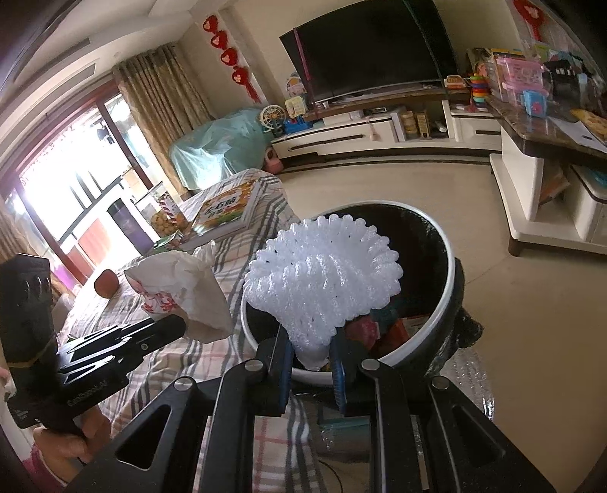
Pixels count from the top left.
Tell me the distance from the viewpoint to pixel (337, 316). 8.7 cm
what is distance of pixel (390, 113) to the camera 126.5 cm
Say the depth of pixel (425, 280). 22.1 cm
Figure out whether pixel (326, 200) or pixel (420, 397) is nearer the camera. Pixel (420, 397)
